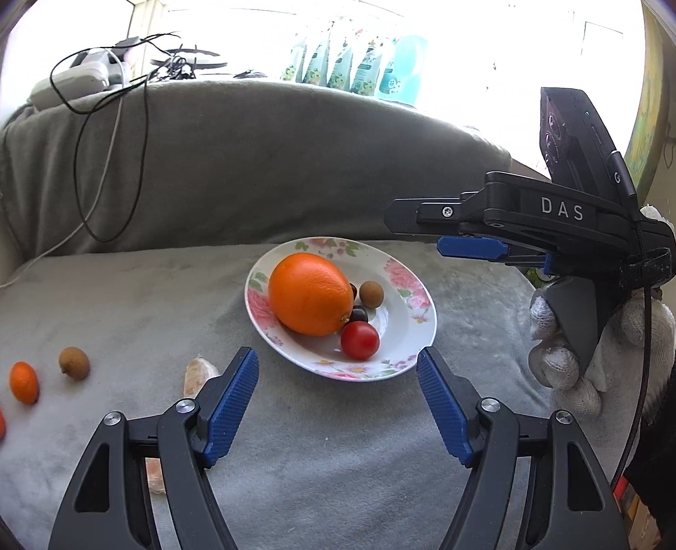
**Please identify which of the surface at x=436, y=192 and the surface at x=526, y=132 is nearest the camera. Answer in a sentence.**
The surface at x=436, y=192 is closest.

**Quick one: the surface at x=253, y=200 nearer the lens than the surface at x=132, y=353? Write 1 for yes and 0 for no.**
0

**Quick one: depth of the surface at x=460, y=362 in cm? Answer in a sentence.**
It's roughly 24.8 centimetres from the lens.

**How far away from the viewer does the surface at x=404, y=57 sit in cm? Answer in a sentence.**
The camera is 51.4 centimetres from the surface at x=404, y=57.

**From the camera, how far is the surface at x=168, y=172 in cm? Tell me briefly.**
Around 24.9 centimetres.

**The surface at x=404, y=57 from the surface at x=132, y=353, distance in cm? Answer in a sentence.**
I'd say 78.1 centimetres.

**Any idea how far the surface at x=253, y=200 is from the surface at x=168, y=172 in cm? Answer in a sentence.**
My estimate is 11.2 centimetres.

